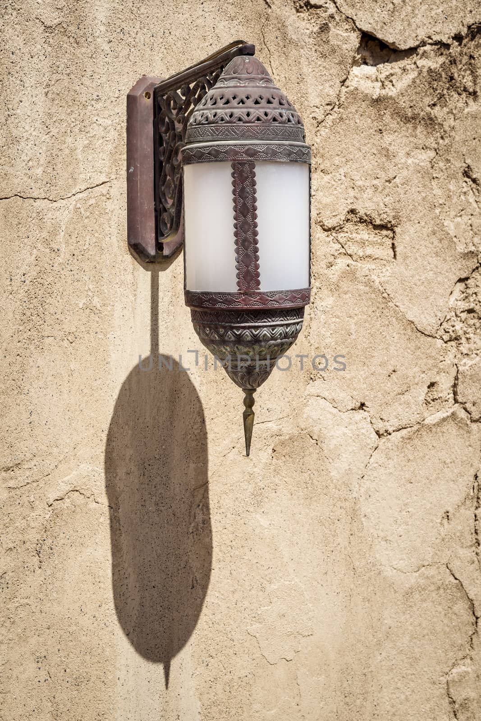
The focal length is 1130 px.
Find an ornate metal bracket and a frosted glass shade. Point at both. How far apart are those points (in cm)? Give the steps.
Ornate metal bracket: pixel (163, 153), depth ≈ 156.4 cm
Frosted glass shade: pixel (270, 221), depth ≈ 137.3 cm
Difference across the image ≈ 18.5 cm
Depth difference = 156.4 - 137.3 = 19.1 cm
Distance = √(difference across the image² + depth difference²) = √(18.5² + 19.1²) = 26.6 cm
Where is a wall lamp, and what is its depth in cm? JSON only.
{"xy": [225, 205], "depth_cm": 136.9}
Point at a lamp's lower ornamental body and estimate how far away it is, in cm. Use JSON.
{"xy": [249, 346], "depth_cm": 137.7}
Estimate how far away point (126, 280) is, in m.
1.619
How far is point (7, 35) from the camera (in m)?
1.503
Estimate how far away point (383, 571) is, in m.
1.818
